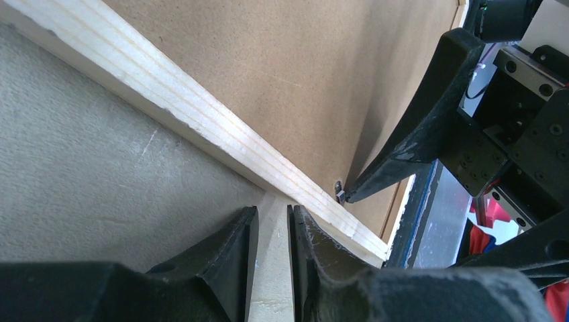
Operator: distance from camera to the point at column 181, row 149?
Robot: Close to 4.5 in.
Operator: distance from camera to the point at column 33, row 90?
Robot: Close to 3.1 in.
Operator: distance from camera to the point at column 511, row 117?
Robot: Close to 6.5 in.
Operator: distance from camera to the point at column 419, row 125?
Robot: Close to 6.8 in.
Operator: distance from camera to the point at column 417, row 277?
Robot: Close to 1.3 in.
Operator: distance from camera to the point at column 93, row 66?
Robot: Close to 3.2 in.
